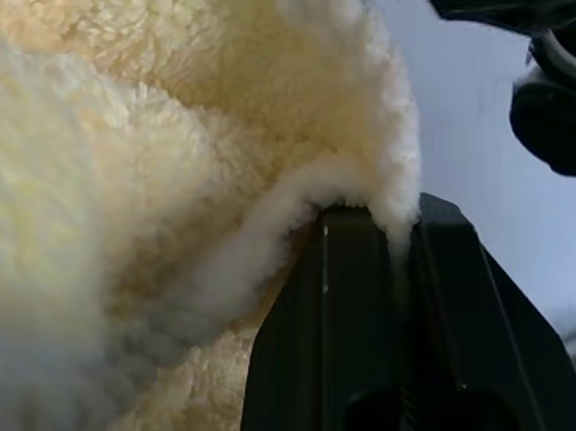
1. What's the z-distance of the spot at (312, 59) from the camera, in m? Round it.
0.09 meters, roughly.
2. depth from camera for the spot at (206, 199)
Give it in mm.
Looks like 87 millimeters.
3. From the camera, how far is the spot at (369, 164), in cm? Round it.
About 8 centimeters from the camera.
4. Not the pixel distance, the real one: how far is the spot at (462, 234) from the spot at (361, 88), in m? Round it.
Just about 0.02 meters.
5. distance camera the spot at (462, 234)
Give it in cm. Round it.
Looks like 8 centimeters.
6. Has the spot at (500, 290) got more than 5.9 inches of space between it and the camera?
no
